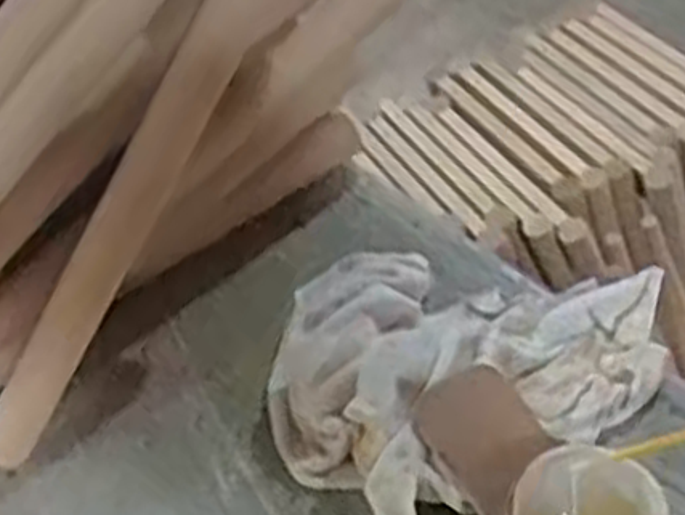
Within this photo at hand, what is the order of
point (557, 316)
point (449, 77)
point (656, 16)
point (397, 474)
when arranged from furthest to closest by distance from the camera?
point (656, 16) → point (449, 77) → point (557, 316) → point (397, 474)

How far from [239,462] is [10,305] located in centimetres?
17.2

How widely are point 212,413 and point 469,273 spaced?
198mm

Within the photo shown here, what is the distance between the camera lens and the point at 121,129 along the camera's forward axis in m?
0.701

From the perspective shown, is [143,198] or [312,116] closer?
[143,198]

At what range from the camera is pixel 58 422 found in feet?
2.368

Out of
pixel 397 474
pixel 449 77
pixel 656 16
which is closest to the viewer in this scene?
pixel 397 474

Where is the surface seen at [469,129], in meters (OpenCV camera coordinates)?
(0.174, -0.176, 1.535)

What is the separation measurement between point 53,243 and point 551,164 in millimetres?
888

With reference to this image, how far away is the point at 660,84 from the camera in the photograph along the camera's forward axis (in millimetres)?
1496

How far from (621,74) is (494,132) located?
0.194 m

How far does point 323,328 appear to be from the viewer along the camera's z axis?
68.2 cm

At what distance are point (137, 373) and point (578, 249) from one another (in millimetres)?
800

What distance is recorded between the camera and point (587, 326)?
693mm

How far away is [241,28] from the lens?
2.263 feet

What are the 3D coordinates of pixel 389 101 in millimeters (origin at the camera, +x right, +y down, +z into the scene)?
(68, -226, 1625)

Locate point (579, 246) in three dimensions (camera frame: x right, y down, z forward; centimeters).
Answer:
(30.2, -1.4, 141.7)

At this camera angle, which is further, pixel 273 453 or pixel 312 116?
pixel 312 116

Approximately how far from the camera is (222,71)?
698 mm

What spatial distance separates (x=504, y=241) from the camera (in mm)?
1432

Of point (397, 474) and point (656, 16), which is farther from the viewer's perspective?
point (656, 16)

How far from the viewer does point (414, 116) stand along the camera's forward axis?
159.2 centimetres

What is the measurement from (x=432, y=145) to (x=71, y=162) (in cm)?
89.3
